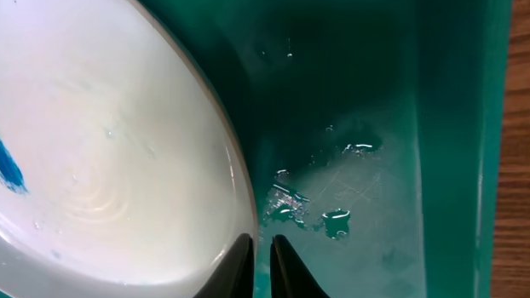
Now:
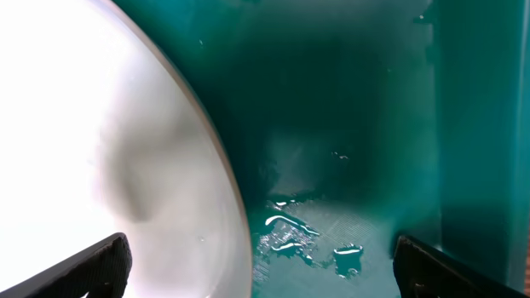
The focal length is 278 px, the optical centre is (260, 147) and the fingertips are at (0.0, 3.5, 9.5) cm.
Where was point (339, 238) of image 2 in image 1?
[327, 204]
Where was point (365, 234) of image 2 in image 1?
[351, 199]
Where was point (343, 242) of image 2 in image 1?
[331, 207]
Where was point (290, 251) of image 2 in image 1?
[284, 216]
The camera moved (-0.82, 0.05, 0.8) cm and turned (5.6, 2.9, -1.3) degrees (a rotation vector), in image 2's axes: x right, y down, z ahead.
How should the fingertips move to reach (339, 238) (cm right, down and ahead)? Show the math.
Same point in image 1: (327, 204)
Lens distortion: small
Without the rotation = (327, 204) rotated by (-5.6, -2.9, 1.3) degrees = (312, 234)
Shift in x = 312 - 339 = -27 px
Pixels from centre = 312 - 260 = 52 px
Depth = (focal length * move right - pixels from centre * move ahead) / shift = (278 * (-0.82) - 52 * 0.8) / (-27) = (-227.96 - 41.6) / (-27) = -269.56 / (-27) = 10.0 cm
Right of the camera = (x - centre x) * depth / focal length = (339 - 260) * 10.0 / 278 = 2.8 cm
Down from the camera = (y - centre y) * depth / focal length = (238 - 147) * 10.0 / 278 = 3.3 cm
Offset = (right, down, depth) - fingertips = (2.8, 3.3, 10.0) - (0.0, 3.5, 9.5) = (2.8, -0.2, 0.5) cm
If I closed now, would that point be between the fingertips? maybe
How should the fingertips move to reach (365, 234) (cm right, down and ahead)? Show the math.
Same point in image 1: (351, 199)
Lens distortion: small
Without the rotation = (351, 199) rotated by (-5.6, -2.9, 1.3) degrees = (336, 229)
Shift in x = 336 - 365 = -29 px
Pixels from centre = 336 - 260 = 76 px
Depth = (focal length * move right - pixels from centre * move ahead) / shift = (278 * (-0.82) - 76 * 0.8) / (-29) = (-227.96 - 60.8) / (-29) = -288.76 / (-29) = 10.0 cm
Right of the camera = (x - centre x) * depth / focal length = (365 - 260) * 10.0 / 278 = 3.8 cm
Down from the camera = (y - centre y) * depth / focal length = (234 - 147) * 10.0 / 278 = 3.1 cm
Offset = (right, down, depth) - fingertips = (3.8, 3.1, 10.0) - (0.0, 3.5, 9.5) = (3.8, -0.4, 0.5) cm
If I closed now, would that point be between the fingertips? maybe
